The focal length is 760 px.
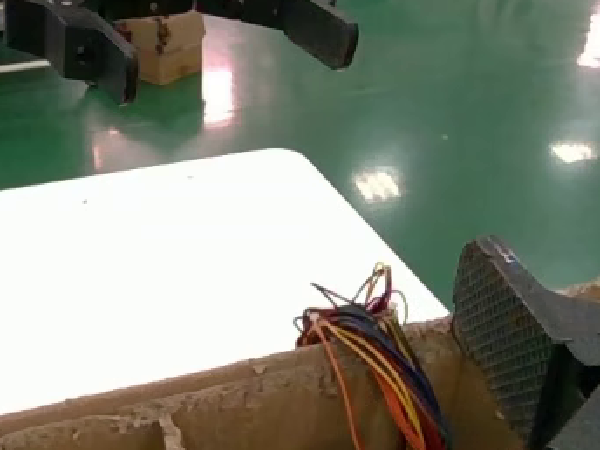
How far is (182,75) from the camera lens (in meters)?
3.200

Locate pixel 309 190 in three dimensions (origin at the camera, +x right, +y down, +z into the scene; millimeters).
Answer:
(9, -50, 1137)

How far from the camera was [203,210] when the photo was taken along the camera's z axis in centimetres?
107.8

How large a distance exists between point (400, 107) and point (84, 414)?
2670mm

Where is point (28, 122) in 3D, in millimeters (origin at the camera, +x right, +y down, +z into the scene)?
(-1016, -384, 2725)

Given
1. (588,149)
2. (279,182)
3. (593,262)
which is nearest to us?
(279,182)

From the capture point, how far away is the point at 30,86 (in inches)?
118.89

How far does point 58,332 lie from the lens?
84.5 cm

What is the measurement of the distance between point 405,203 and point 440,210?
104 mm

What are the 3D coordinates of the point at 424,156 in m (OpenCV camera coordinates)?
(0.401, -0.231, 2.664)

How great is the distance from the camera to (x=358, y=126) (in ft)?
9.288

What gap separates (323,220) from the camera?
3.525 feet

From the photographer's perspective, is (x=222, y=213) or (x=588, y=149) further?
(x=588, y=149)

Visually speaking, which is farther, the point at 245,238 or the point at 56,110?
the point at 56,110

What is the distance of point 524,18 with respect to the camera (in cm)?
381.3

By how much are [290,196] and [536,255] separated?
1.273m

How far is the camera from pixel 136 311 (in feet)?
2.913

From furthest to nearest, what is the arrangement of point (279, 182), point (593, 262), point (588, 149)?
point (588, 149)
point (593, 262)
point (279, 182)

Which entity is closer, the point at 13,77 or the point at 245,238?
the point at 245,238

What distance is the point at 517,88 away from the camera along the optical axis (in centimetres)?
314.9

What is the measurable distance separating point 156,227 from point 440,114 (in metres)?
2.070

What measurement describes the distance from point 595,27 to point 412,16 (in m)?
0.803

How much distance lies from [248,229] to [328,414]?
2.028 feet
